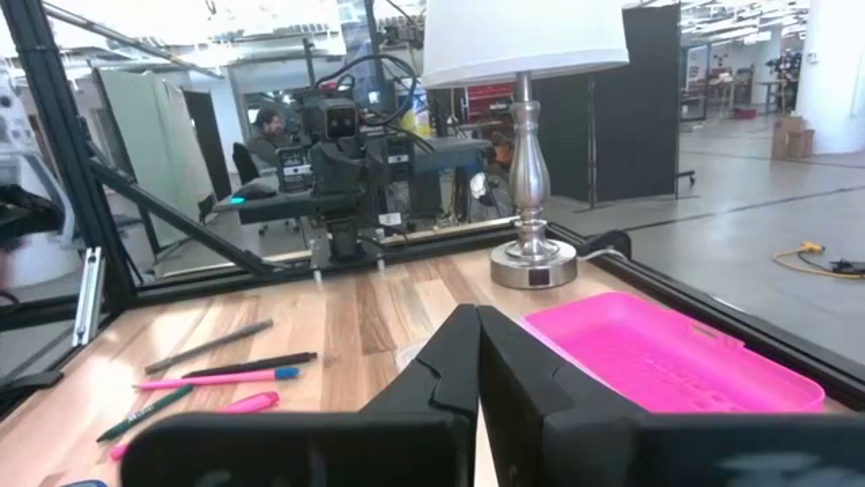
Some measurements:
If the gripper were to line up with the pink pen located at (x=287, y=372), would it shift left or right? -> Left.
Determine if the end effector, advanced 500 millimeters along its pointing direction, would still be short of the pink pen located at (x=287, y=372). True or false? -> False.
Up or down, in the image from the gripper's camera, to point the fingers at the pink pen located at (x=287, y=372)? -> Down.
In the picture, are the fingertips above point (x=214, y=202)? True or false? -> False.
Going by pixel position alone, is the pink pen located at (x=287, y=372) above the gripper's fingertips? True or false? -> False.
